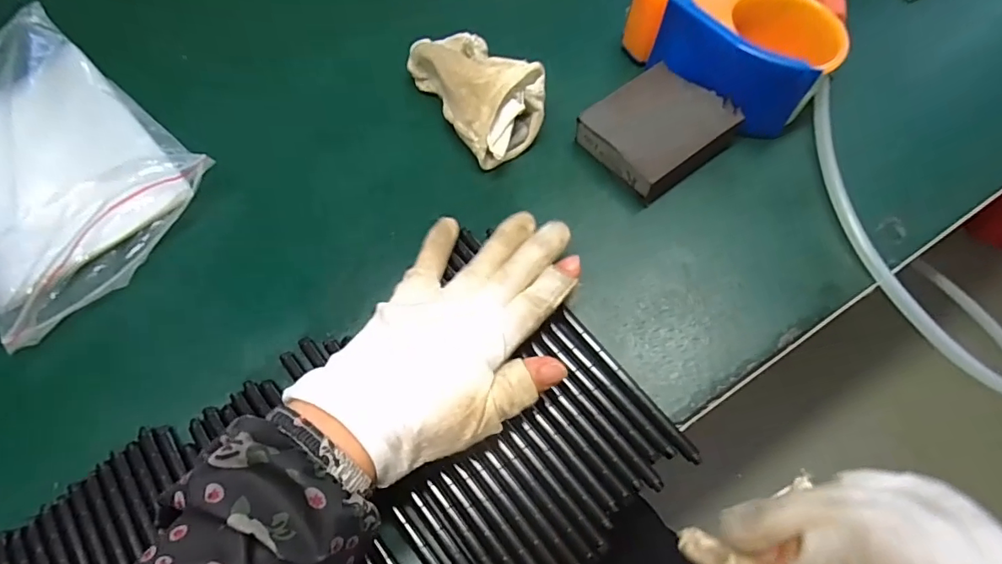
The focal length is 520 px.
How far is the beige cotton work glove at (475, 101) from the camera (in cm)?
35.6
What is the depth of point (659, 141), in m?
0.330
